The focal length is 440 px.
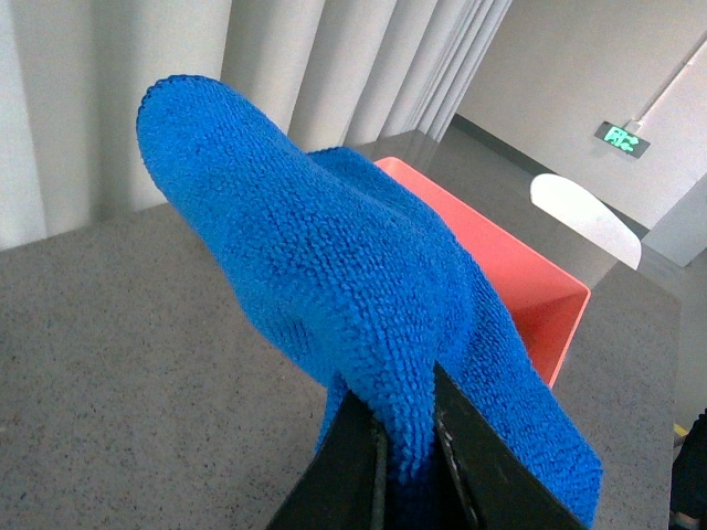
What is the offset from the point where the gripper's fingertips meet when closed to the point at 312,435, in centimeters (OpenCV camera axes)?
(-4.6, 12.5, 29.2)

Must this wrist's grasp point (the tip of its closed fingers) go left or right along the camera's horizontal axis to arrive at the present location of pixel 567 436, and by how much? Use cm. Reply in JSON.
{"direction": "right", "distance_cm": 4.7}

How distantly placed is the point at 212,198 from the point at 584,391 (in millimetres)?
597

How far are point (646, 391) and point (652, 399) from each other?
0.039 ft

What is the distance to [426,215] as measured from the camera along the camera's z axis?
0.482ft

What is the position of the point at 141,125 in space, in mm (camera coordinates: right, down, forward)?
(-61, -43, 127)

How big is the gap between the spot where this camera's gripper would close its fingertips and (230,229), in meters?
0.049

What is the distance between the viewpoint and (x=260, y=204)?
10.3 cm

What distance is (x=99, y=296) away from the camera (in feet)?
1.419

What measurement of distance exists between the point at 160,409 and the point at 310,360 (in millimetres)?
325

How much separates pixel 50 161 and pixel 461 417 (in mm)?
469

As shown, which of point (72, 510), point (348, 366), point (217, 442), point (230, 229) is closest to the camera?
point (348, 366)

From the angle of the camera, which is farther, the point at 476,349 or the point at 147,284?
the point at 147,284

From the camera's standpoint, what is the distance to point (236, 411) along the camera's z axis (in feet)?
1.273

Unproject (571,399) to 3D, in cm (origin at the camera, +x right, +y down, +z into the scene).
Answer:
(27.5, 16.0, 55.1)

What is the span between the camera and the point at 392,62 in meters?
0.767

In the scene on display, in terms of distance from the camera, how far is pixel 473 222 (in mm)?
594

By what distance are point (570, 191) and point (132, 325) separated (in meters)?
1.272

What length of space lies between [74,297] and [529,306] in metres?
0.538

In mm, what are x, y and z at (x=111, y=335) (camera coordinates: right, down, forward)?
(-224, 58, 405)

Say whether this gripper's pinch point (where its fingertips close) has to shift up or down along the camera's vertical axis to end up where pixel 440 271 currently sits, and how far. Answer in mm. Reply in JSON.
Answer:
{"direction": "up", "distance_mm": 22}

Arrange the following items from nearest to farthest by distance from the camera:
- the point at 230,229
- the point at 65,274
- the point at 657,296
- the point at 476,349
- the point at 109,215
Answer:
1. the point at 230,229
2. the point at 476,349
3. the point at 65,274
4. the point at 109,215
5. the point at 657,296

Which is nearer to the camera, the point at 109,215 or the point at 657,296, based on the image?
the point at 109,215

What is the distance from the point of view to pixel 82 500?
301 mm

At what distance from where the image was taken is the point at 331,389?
87mm

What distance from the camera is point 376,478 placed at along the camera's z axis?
0.062 metres
